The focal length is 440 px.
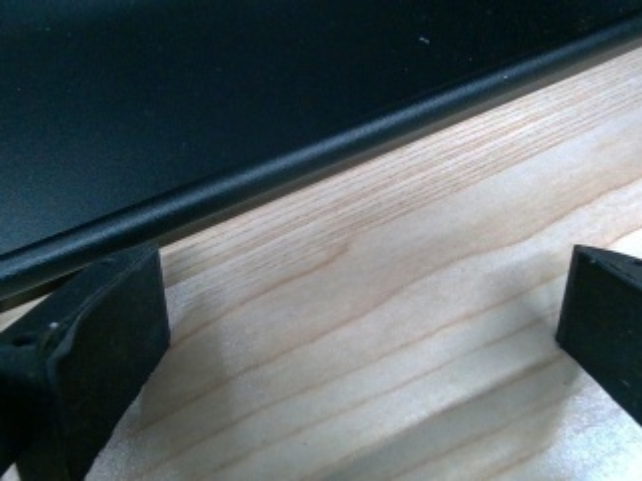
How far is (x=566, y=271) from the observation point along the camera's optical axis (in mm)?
125

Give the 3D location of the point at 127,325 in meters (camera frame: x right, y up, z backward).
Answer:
(-0.035, -0.015, -0.079)

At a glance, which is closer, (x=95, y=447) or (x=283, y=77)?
(x=95, y=447)

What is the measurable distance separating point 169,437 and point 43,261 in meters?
0.056

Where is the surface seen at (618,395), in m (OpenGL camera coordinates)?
(0.053, -0.028, -0.077)

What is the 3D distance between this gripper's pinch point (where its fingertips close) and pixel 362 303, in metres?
0.014

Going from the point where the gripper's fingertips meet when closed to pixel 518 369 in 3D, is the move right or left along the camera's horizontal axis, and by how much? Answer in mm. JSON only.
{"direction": "right", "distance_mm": 43}

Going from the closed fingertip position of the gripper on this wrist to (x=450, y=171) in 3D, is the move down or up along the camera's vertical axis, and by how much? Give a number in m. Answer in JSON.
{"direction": "up", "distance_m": 0.030}

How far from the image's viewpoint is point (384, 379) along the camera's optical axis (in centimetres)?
11.4

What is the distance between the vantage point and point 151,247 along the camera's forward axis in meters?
0.089

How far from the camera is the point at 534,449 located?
0.350ft

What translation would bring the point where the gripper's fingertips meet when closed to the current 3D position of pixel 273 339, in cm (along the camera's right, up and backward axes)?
(-2.2, -2.0, -0.6)

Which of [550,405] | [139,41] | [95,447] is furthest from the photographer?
[139,41]

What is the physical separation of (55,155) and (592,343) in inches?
5.93

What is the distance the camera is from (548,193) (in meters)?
0.134

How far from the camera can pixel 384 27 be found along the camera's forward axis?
15.3cm

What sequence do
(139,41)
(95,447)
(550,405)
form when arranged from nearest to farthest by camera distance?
(95,447) < (550,405) < (139,41)

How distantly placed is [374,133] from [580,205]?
0.224ft

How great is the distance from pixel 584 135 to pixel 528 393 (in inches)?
3.39

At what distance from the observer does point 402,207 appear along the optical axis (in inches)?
5.28

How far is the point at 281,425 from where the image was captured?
11.0 centimetres

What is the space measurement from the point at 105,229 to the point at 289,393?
0.065m

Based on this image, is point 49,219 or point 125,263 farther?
point 49,219

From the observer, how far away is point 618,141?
5.52 inches

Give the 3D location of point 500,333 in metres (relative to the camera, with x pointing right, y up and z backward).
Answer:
(0.049, -0.026, -0.119)

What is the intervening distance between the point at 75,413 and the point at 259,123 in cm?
9.7
